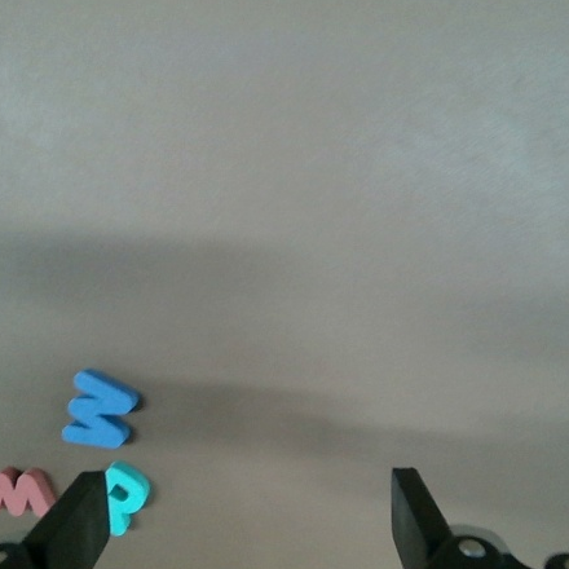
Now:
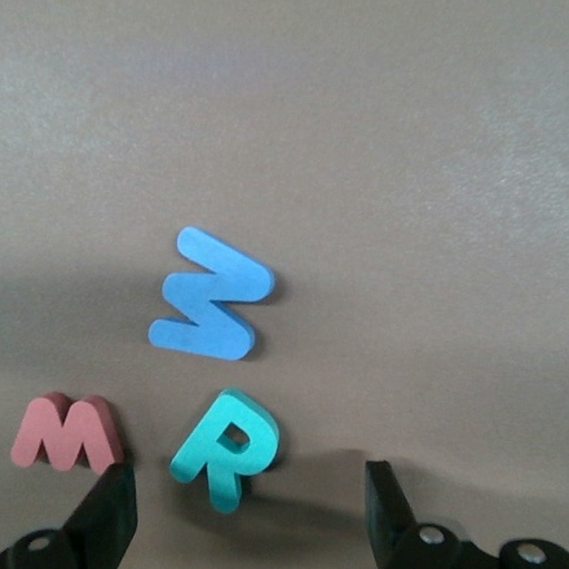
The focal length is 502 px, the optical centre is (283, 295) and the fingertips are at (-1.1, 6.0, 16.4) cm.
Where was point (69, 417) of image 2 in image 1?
[18, 484]
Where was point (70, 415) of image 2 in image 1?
[18, 483]
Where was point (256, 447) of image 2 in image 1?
[132, 497]
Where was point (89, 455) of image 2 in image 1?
[33, 506]
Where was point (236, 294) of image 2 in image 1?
[111, 411]
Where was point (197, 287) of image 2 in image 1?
[87, 407]
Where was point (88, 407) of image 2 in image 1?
[29, 478]
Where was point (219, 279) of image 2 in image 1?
[101, 402]
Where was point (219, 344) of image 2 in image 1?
[104, 439]
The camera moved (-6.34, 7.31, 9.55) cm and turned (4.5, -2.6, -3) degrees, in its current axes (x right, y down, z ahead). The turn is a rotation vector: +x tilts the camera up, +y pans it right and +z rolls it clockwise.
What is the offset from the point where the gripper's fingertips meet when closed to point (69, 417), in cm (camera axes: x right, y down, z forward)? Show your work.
Same point in image 1: (18, 484)
Lens distortion: small
Without the rotation = (18, 484) rotated by (-4.5, 2.6, 3) degrees = (28, 512)
Parallax in y = 512 − 417 = 95 px
Pixels from centre = 512 − 295 = 217 px
Depth = (focal length × move down − pixels from centre × move ahead) / parallax = (502 × 7.31 − 217 × 9.55) / 95 = (3669.62 − 2072.35) / 95 = 1597.27 / 95 = 16.8 cm
Right of the camera = (x − centre x) × depth / focal length = (69 − 283) × 16.8 / 502 = -7.2 cm
Down from the camera = (y − centre y) × depth / focal length = (417 − 295) × 16.8 / 502 = 4.1 cm
From the fingertips = (right, down, depth) − fingertips = (-7.2, 4.1, 16.8) − (-1.1, 6.0, 16.4) = (-6.1, -1.9, 0.4) cm
Between the fingers? no
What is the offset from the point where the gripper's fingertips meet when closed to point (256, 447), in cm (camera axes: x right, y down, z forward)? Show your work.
Same point in image 1: (132, 497)
Lens distortion: small
Without the rotation = (132, 497) rotated by (-4.5, 2.6, 3) degrees = (140, 533)
Parallax in x = 140 − 256 = -116 px
Pixels from centre = 140 − 283 = -143 px
Depth = (focal length × move right − pixels from centre × move ahead) / parallax = (502 × (-6.34) − (-143) × 9.55) / (-116) = (-3182.68 − (-1365.65)) / (-116) = -1817.03 / (-116) = 15.7 cm
Right of the camera = (x − centre x) × depth / focal length = (256 − 283) × 15.7 / 502 = -0.8 cm
Down from the camera = (y − centre y) × depth / focal length = (447 − 295) × 15.7 / 502 = 4.8 cm
From the fingertips = (right, down, depth) − fingertips = (-0.8, 4.8, 15.7) − (-1.1, 6.0, 16.4) = (0.3, -1.2, -0.7) cm
Between the fingers? maybe
